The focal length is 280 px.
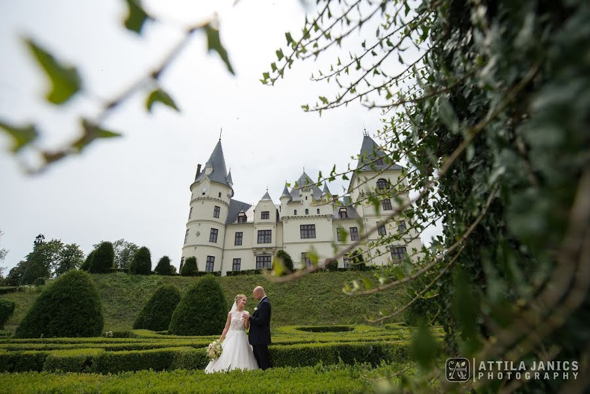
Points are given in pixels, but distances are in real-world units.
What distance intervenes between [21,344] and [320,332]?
10048 mm

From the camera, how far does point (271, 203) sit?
33.0m

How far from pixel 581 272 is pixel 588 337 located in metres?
0.37

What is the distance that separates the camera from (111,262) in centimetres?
2455

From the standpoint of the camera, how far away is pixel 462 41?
4.28 feet

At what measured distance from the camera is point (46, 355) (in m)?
6.61

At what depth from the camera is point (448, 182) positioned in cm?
165

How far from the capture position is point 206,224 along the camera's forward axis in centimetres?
3005

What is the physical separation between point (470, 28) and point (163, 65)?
135 centimetres

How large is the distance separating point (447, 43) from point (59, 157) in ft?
5.70

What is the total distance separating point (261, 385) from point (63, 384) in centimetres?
294

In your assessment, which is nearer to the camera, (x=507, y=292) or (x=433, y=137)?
(x=507, y=292)

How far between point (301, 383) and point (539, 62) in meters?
4.51

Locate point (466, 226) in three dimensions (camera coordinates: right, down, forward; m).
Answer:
(0.80, 0.14, 1.30)

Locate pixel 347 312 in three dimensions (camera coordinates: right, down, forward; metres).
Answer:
(3.21, 7.09, 17.05)

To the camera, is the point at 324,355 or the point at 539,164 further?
the point at 324,355

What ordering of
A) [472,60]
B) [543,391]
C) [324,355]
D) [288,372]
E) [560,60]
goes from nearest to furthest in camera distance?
[560,60], [543,391], [472,60], [288,372], [324,355]

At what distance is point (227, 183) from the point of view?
33312 mm

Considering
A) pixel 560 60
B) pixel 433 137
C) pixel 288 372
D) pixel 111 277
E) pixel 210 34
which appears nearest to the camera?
pixel 560 60

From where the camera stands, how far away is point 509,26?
0.83 meters

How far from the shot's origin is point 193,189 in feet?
107

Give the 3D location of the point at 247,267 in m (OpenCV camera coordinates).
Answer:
(-5.19, 7.70, 30.25)

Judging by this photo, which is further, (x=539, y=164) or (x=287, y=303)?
(x=287, y=303)
